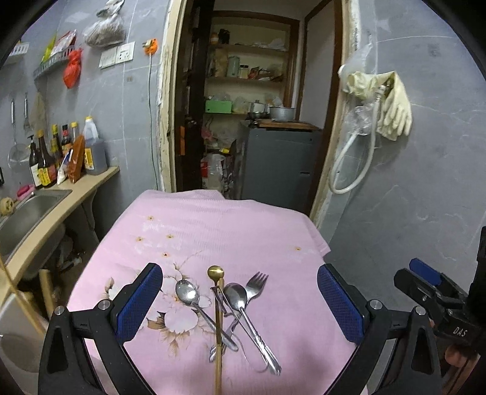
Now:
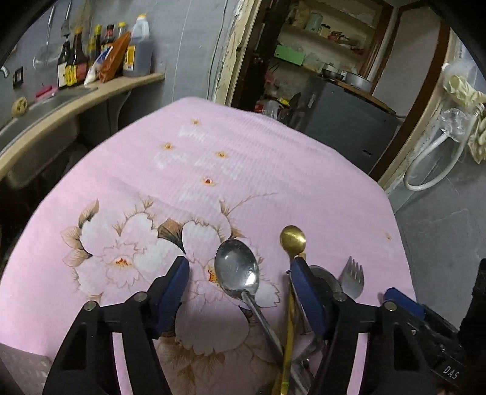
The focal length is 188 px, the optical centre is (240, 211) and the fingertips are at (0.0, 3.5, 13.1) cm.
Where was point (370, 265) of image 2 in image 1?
[275, 272]
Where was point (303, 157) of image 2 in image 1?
[222, 219]
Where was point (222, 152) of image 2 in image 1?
[170, 235]
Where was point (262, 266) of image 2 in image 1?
[200, 289]
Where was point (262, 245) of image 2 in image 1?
[198, 279]
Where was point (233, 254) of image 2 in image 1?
[183, 286]
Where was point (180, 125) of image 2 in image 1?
[143, 223]
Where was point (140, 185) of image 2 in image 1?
[132, 265]
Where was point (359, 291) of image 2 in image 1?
[260, 289]
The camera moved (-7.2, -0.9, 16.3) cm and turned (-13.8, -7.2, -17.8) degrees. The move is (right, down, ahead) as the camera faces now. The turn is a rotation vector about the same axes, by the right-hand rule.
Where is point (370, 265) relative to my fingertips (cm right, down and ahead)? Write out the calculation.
Match in image 1: (275, 272)
Lens distortion: too large to triangulate
Estimated depth ≈ 17.5 cm
Right of the camera ≈ 15.4 cm
Down from the camera ≈ 6.3 cm
Offset = (right, down, depth) - fingertips = (15.4, 6.3, 17.5) - (0.0, 3.5, 13.1) = (15.4, 2.8, 4.4) cm
Would closing now pinch that exact spot? no
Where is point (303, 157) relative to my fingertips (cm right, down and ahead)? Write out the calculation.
Match in image 1: (222, 219)
Lens distortion: too large to triangulate
Estimated depth ≈ 25.8 cm
Right of the camera ≈ 9.4 cm
Down from the camera ≈ -8.0 cm
Offset = (right, down, depth) - fingertips = (9.4, -8.0, 25.8) - (0.0, 3.5, 13.1) = (9.4, -11.5, 12.7) cm
Would closing now pinch that exact spot? no
